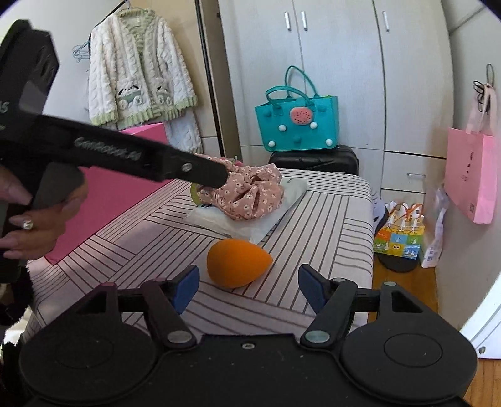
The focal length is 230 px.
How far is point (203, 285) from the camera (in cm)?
19.3
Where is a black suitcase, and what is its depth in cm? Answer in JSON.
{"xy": [340, 158], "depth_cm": 80.3}
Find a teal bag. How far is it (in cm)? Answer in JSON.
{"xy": [300, 123], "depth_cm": 79.2}
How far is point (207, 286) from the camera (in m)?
0.192
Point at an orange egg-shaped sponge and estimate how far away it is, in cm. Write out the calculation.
Position in the image: (235, 262)
Edge pixels: (211, 278), (257, 246)
Apparent size = √((257 − 211)² + (278 − 246)²) = 56 px
Actual size ≈ 4.5 cm
Distance from the camera = focal length × actual size / apparent size = 230 × 4.5 / 56 = 18.5 cm
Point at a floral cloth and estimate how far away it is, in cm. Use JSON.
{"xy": [253, 193], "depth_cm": 22.6}
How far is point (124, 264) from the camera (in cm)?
22.9
